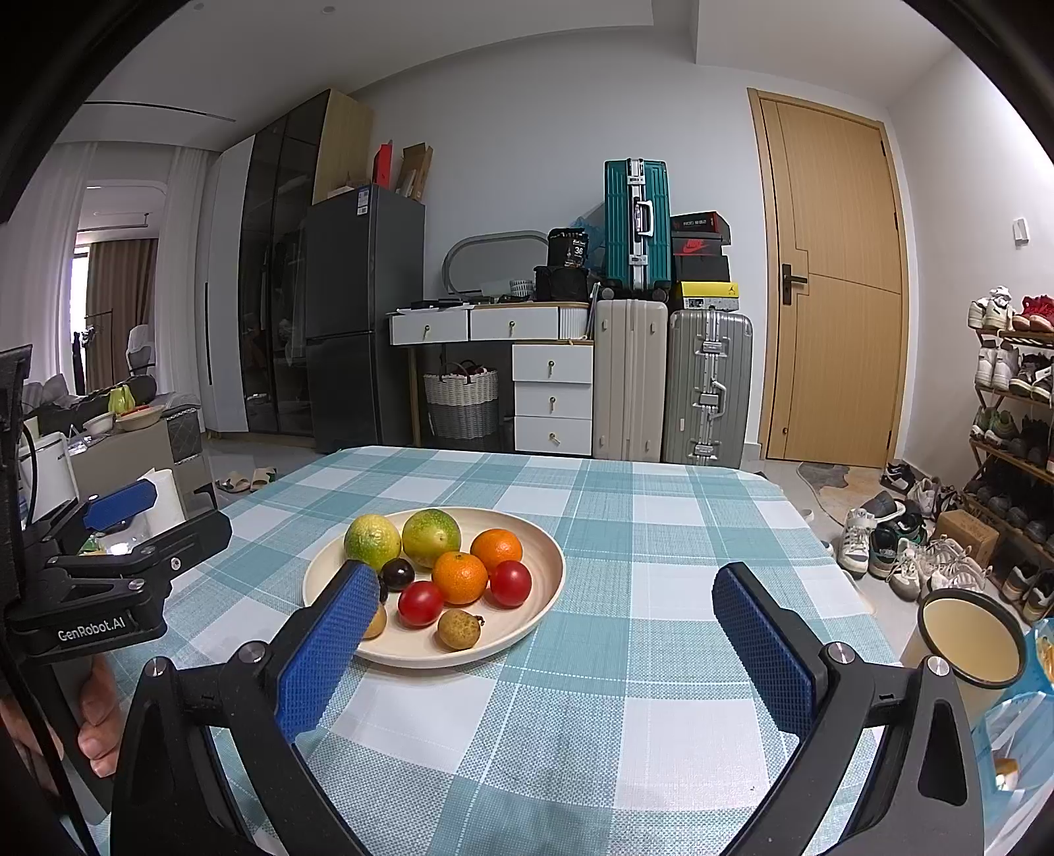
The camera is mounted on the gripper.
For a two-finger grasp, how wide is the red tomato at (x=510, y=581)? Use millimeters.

Roughly 31 mm.

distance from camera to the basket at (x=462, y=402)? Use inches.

Roughly 68.9 in.

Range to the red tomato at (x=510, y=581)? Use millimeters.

Roughly 262 mm.

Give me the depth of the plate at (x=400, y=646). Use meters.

Roughly 0.226 m.

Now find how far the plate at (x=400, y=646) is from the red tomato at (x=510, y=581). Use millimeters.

Roughly 86 mm.

